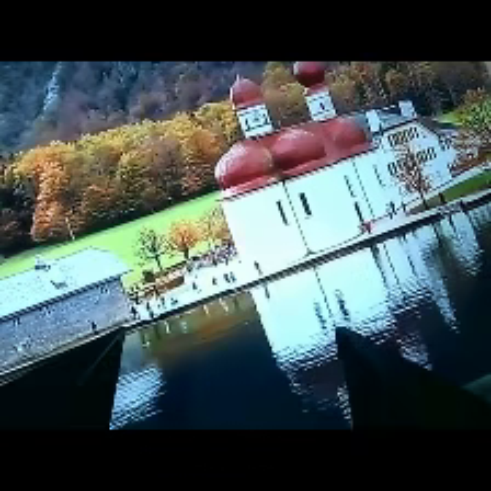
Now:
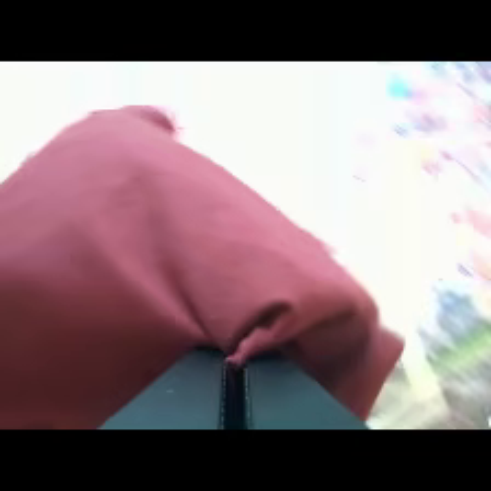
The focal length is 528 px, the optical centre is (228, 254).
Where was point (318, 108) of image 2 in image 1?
out of view
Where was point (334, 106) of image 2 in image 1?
out of view
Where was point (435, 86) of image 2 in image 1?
out of view
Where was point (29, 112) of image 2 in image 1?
out of view
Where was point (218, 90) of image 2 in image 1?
out of view
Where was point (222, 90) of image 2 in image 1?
out of view
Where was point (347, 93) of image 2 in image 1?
out of view
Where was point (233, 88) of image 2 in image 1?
out of view
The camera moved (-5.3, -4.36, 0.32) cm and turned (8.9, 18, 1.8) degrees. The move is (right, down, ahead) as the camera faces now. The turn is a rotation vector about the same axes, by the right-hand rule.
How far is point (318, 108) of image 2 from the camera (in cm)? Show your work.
In image 1: out of view, so can't triangulate
Estimated depth ≈ 65.2 cm
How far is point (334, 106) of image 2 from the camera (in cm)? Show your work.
In image 1: out of view, so can't triangulate
Estimated depth ≈ 65.4 cm
